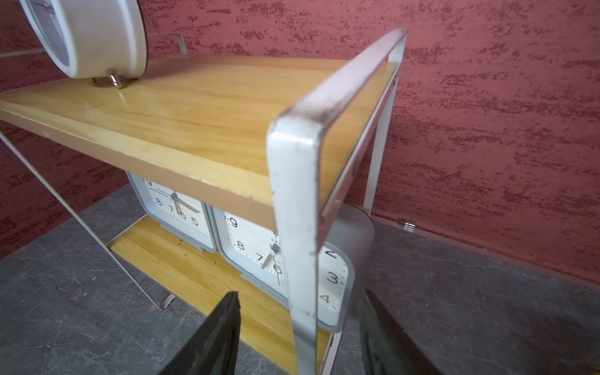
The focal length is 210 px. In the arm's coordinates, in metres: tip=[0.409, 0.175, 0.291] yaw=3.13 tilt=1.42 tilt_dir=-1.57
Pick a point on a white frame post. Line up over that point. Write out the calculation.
White frame post: pixel (298, 129)
Going straight down, the gripper lands at: (297, 303)
Error right in the picture ≈ 0.004 m
Error up in the picture ≈ -0.009 m (measured parallel to the ground, though from here the point appears above the landing spot)
Picture right, in the arm's axes = (cos(yaw), sin(yaw)) = (cos(3.13), sin(3.13)) = (-1.000, 0.012)
Picture up, in the arm's axes = (-sin(yaw), cos(yaw)) = (-0.012, -1.000)
Move = error right · picture right + error up · picture up = 0.004 · (-1.000, 0.012) + (-0.009) · (-0.012, -1.000) = (-0.004, 0.009) m
Goal = tip + move = (0.409, 0.175) + (-0.004, 0.009) = (0.405, 0.184) m
Length of the move = √((-0.004)² + 0.009²) = 0.010 m
Lined up to begin with (within 0.02 m)? 0.010 < 0.02, so yes
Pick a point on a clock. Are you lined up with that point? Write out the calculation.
Clock: pixel (180, 212)
Going straight down, the gripper lands at: (297, 303)
Error right in the picture ≈ -0.152 m
Error up in the picture ≈ 0.145 m
Picture right, in the arm's axes = (cos(yaw), sin(yaw)) = (cos(3.13), sin(3.13)) = (-1.000, 0.012)
Picture up, in the arm's axes = (-sin(yaw), cos(yaw)) = (-0.012, -1.000)
Move = error right · picture right + error up · picture up = -0.152 · (-1.000, 0.012) + 0.145 · (-0.012, -1.000) = (0.150, -0.147) m
Goal = tip + move = (0.409, 0.175) + (0.150, -0.147) = (0.559, 0.028) m
Length of the move = √(0.150² + (-0.147)²) = 0.210 m
Lined up (within 0.02 m)? 0.210 ≥ 0.02, so no
